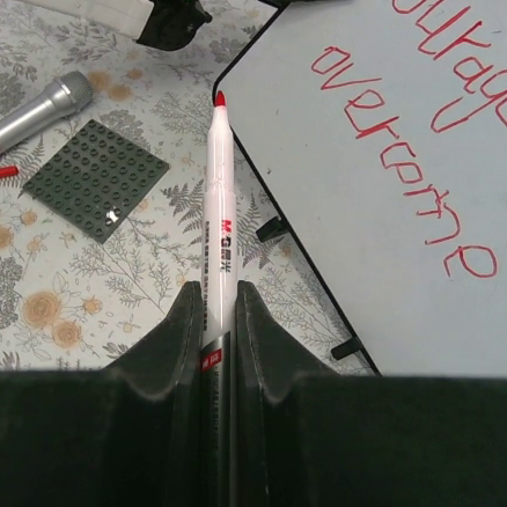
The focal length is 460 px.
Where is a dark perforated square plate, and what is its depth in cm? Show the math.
Location: (94, 182)
Endpoints: (62, 215), (128, 141)
Apparent size = √((128 - 62)² + (215 - 141)²) = 99 px
True size ≈ 12.6 cm
Depth = focal length × true size / apparent size = 460 × 12.6 / 99 = 58.5 cm
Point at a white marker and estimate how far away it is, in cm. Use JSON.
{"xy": [220, 203], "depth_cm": 13.0}
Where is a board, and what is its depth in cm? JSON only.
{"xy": [413, 118], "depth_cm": 39.3}
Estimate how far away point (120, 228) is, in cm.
53.4
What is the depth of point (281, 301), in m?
0.496
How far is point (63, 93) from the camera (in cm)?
57.1
